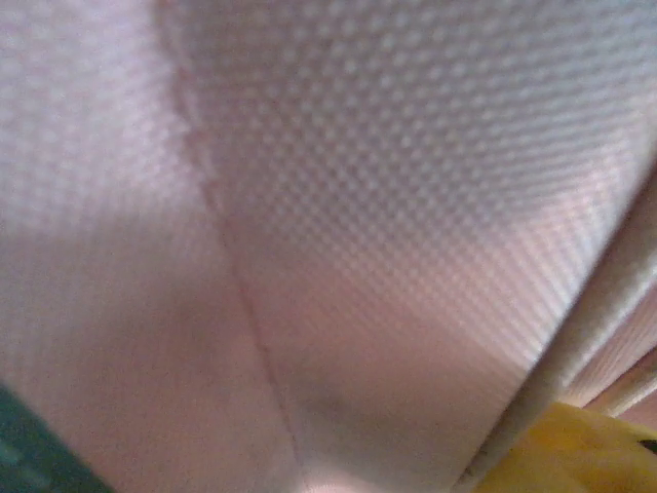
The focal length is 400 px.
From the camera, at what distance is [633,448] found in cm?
6.0

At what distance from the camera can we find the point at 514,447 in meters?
0.067

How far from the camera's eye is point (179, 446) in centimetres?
7.0

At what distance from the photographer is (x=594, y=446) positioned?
0.065 m
